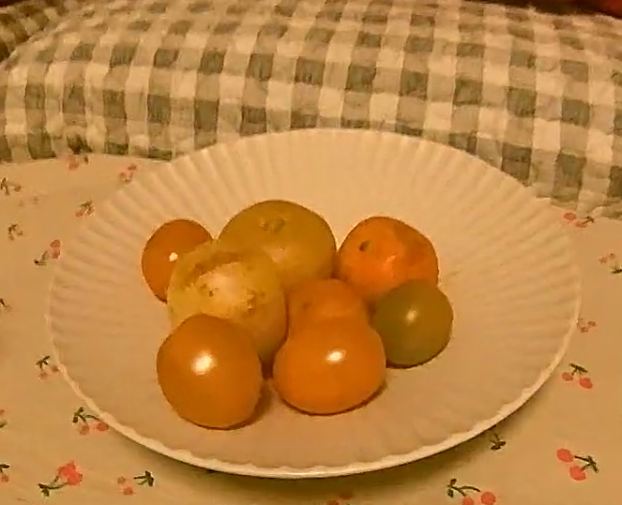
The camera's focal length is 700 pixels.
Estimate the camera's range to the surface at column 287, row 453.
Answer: 7.0 in.
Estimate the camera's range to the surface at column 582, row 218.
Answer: 12.0 in.
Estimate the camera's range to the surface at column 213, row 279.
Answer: 8.0 in.
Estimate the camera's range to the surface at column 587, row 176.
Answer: 12.4 in.
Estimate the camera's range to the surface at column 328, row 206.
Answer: 11.4 in.
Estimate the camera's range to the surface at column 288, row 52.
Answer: 13.8 in.
